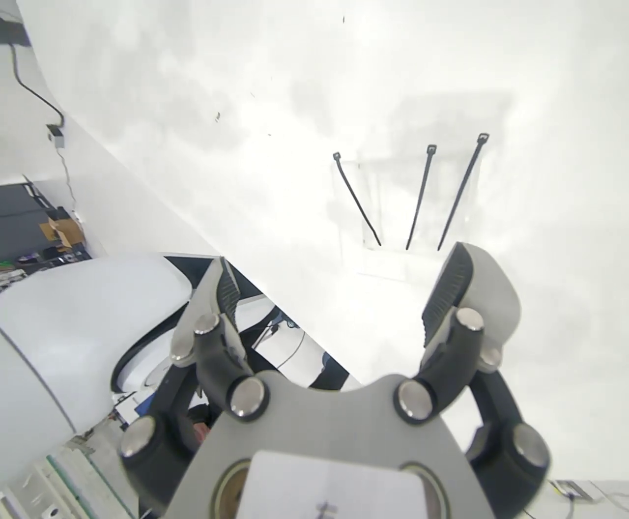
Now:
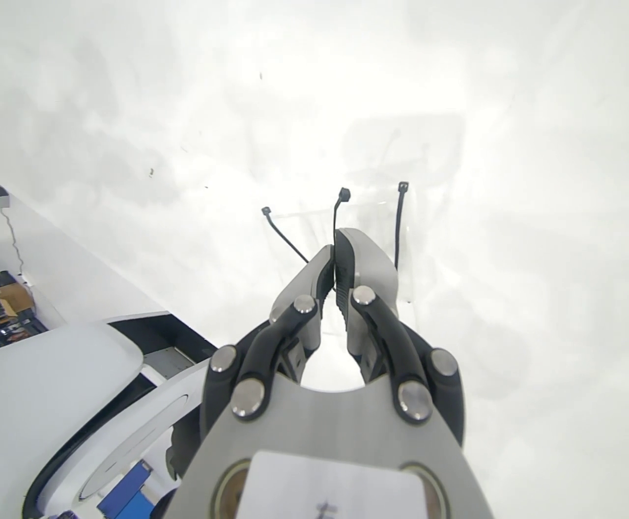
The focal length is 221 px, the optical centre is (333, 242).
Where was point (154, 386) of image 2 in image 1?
hidden
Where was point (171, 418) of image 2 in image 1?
hidden
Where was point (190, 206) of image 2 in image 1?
[251, 153]
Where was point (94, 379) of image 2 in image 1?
[155, 297]
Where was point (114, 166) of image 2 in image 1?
[183, 109]
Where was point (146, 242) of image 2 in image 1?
[204, 185]
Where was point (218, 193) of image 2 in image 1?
[280, 141]
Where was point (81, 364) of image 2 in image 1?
[145, 285]
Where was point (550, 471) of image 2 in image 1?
[554, 430]
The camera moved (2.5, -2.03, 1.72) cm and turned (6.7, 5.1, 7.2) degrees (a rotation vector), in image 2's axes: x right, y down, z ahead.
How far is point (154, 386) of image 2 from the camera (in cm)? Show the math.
In image 1: hidden, so can't triangulate
Depth ≈ 38.6 cm
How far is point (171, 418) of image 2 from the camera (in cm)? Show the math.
In image 1: hidden, so can't triangulate
Depth ≈ 42.1 cm
